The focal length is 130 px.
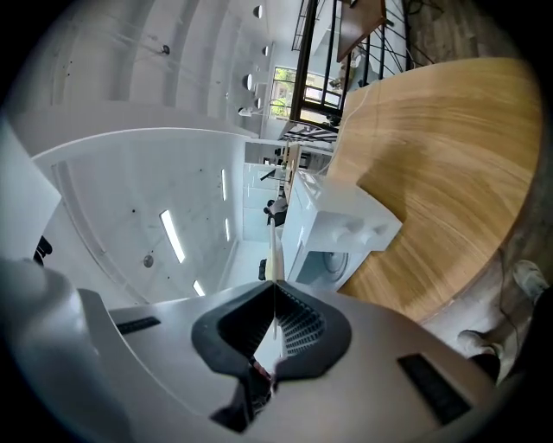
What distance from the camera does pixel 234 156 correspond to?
474.6cm

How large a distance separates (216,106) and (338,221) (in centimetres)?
547.5

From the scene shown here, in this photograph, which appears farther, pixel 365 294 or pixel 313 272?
pixel 313 272

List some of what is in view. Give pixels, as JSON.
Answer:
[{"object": "plate", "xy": [273, 246]}]

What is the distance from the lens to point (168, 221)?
191.8 centimetres

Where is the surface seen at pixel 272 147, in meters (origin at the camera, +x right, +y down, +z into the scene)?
(-0.197, -2.845, 4.800)

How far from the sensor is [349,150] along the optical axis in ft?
1.740

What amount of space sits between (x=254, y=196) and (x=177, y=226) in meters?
3.390

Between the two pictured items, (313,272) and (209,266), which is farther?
(209,266)

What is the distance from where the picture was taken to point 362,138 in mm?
432

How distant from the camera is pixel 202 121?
4.653 feet

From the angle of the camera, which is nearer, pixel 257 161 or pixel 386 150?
pixel 386 150

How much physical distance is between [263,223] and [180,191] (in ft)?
13.341

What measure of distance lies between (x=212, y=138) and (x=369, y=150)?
5.344 m

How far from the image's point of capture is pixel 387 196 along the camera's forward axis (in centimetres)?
32.4

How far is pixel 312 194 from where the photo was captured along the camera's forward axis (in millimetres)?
292

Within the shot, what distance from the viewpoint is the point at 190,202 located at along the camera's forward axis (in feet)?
12.394

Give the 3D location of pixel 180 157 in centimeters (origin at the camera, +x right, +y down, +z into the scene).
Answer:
(-264.5, -166.4, 287.1)
